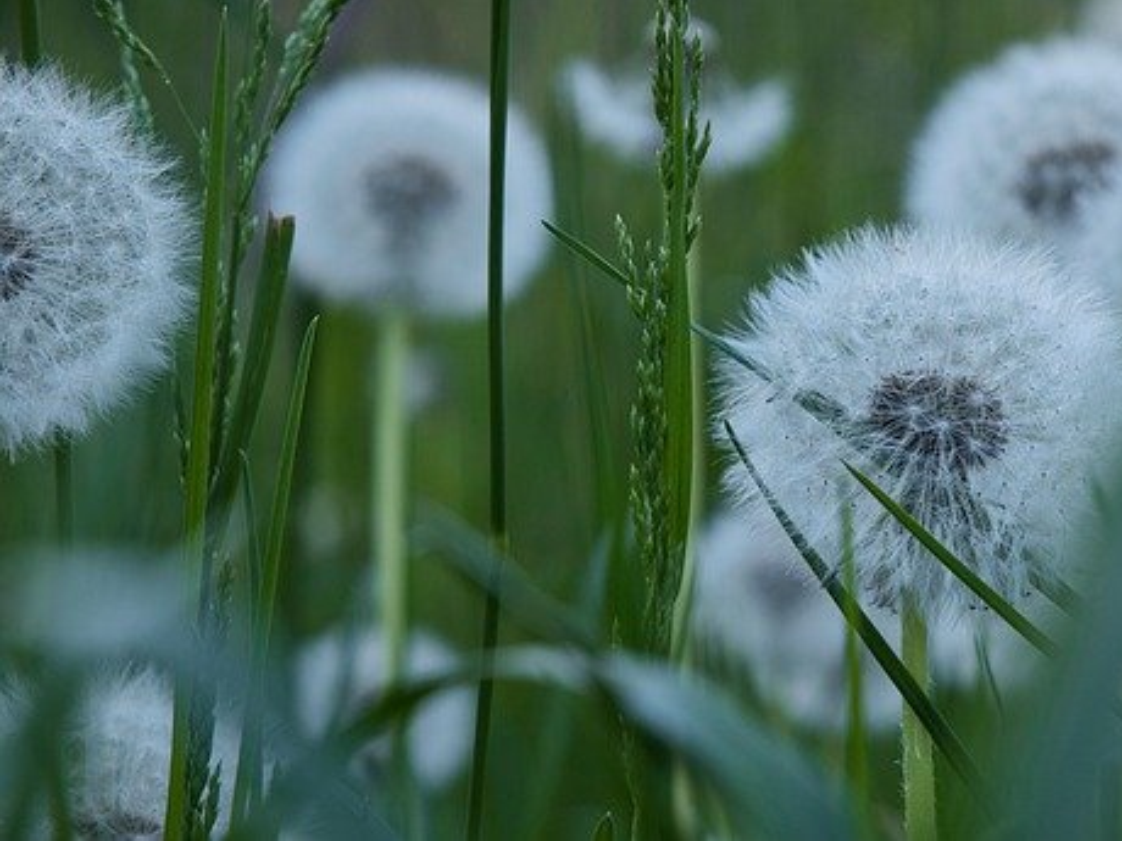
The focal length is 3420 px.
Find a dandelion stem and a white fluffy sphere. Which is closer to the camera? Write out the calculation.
Dandelion stem: at (393, 510), depth ≈ 52.4 cm
White fluffy sphere: at (930, 405), depth ≈ 37.4 cm
Compare the depths: 37.4 < 52.4
Answer: white fluffy sphere
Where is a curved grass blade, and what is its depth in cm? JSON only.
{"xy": [869, 632], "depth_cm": 33.5}
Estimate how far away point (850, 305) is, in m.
0.380
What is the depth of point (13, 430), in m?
0.378
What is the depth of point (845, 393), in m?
0.375
